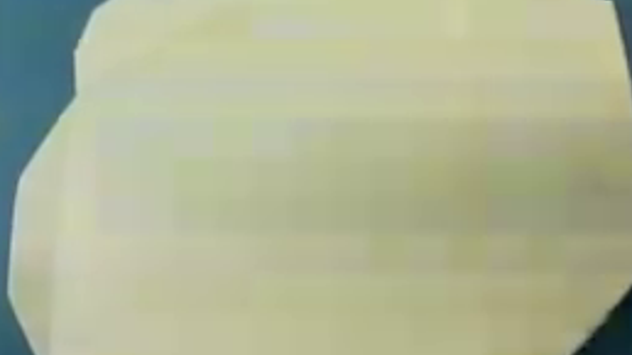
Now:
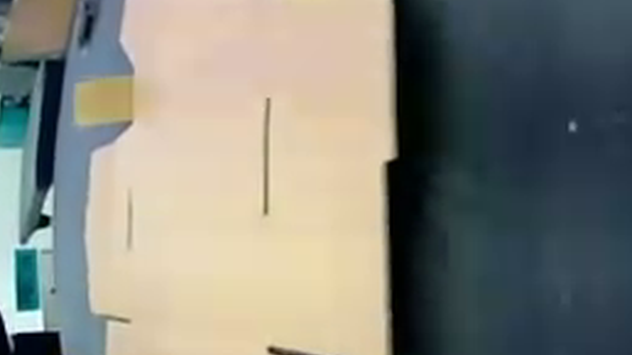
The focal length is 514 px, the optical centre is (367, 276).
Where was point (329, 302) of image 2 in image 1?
out of view
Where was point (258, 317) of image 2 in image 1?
out of view
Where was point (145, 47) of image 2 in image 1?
out of view
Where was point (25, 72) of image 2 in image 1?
out of view
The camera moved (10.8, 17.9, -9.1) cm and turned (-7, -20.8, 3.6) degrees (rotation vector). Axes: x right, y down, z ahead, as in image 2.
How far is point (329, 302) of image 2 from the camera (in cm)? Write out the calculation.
In image 1: out of view, so can't triangulate
Estimated depth ≈ 15.2 cm
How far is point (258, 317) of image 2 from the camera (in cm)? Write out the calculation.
In image 1: out of view, so can't triangulate
Estimated depth ≈ 18.7 cm
